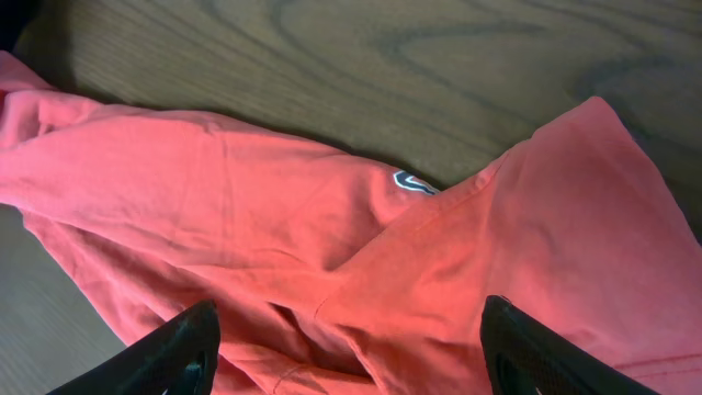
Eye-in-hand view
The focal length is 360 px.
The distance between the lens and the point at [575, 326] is 18.7 cm.
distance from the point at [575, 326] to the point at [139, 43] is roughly 41.5 cm
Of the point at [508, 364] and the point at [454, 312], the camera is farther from the point at [454, 312].
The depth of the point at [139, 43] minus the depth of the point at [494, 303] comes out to 25.0 cm.
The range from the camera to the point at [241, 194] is 26.0 cm.
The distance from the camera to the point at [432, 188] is 22.8 cm.
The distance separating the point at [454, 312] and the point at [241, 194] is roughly 16.5 cm.
